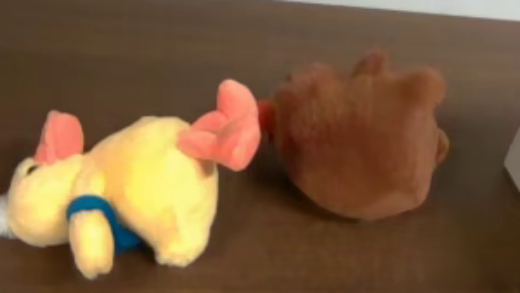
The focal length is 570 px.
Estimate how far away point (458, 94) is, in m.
0.498
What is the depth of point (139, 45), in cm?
51.6
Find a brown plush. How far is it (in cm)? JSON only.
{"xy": [361, 137], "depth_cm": 32.5}
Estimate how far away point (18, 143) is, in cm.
38.5
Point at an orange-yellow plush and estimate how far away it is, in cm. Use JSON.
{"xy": [130, 191], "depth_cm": 28.2}
